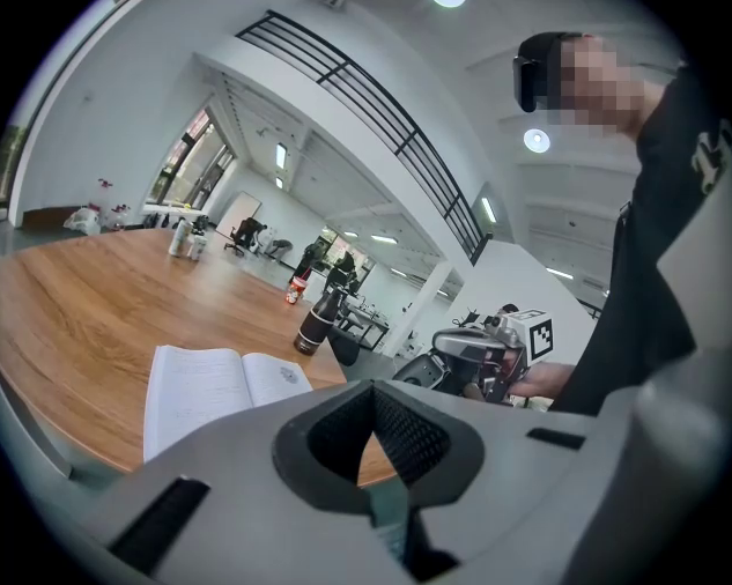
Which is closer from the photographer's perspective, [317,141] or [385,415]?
[385,415]

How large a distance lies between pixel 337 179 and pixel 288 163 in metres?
1.67

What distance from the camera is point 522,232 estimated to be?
4.23 metres

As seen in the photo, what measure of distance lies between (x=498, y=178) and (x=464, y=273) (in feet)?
8.53

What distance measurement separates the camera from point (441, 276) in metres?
3.45

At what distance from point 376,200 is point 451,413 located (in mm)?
3937

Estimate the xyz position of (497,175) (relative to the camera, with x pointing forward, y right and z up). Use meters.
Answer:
(3.124, 3.179, 2.862)

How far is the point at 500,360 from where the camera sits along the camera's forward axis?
223mm

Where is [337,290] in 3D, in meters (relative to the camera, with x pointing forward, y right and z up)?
(0.536, -0.090, 0.005)

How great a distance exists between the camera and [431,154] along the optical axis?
254.5 cm

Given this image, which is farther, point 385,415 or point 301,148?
point 301,148

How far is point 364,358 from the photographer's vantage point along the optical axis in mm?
2893

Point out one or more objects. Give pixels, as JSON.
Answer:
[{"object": "book", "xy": [216, 390]}]

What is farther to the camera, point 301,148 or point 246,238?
point 246,238

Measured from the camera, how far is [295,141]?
2473 mm

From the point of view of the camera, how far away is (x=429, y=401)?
75 mm

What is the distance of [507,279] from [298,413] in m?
4.27

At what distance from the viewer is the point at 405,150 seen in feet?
7.71
